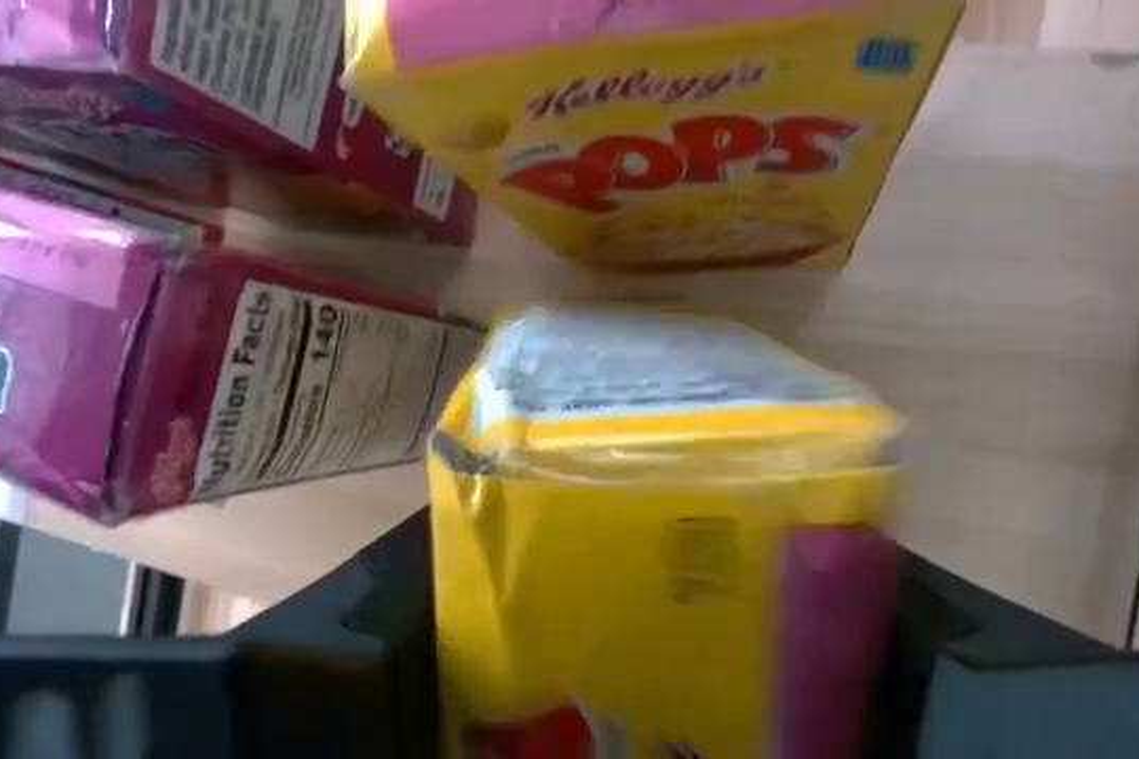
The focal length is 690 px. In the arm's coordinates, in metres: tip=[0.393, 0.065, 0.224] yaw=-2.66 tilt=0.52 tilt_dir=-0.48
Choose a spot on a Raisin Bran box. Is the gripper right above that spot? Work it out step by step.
Raisin Bran box: pixel (152, 376)
Spot straight below the gripper: (626, 504)
Offset right in the picture ~ -0.057 m
Offset up in the picture ~ 0.018 m
Picture right, in the arm's axes = (cos(yaw), sin(yaw)) = (cos(-2.66), sin(-2.66)) = (-0.886, -0.463)
Picture up, in the arm's axes = (-sin(yaw), cos(yaw)) = (0.463, -0.886)
Move = offset right * picture right + offset up * picture up = -0.057 * (-0.886, -0.463) + 0.018 * (0.463, -0.886) = (0.059, 0.010) m
Goal = tip + move = (0.393, 0.065) + (0.059, 0.010) = (0.452, 0.075) m
Distance to move = sqrt(0.059**2 + 0.010**2) = 0.060 m
Lined up (within 0.02 m)? 0.060 >= 0.02, so no
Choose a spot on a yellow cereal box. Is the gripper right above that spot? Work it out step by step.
Yellow cereal box: pixel (659, 462)
Spot straight below the gripper: (626, 504)
Offset right in the picture ~ 0.014 m
Offset up in the picture ~ 0.008 m
Picture right, in the arm's axes = (cos(yaw), sin(yaw)) = (cos(-2.66), sin(-2.66)) = (-0.886, -0.463)
Picture up, in the arm's axes = (-sin(yaw), cos(yaw)) = (0.463, -0.886)
Move = offset right * picture right + offset up * picture up = 0.014 * (-0.886, -0.463) + 0.008 * (0.463, -0.886) = (-0.009, -0.014) m
Goal = tip + move = (0.393, 0.065) + (-0.009, -0.014) = (0.384, 0.051) m
Distance to move = sqrt((-0.009)**2 + (-0.014)**2) = 0.017 m
Lined up (within 0.02 m)? 0.017 < 0.02, so yes
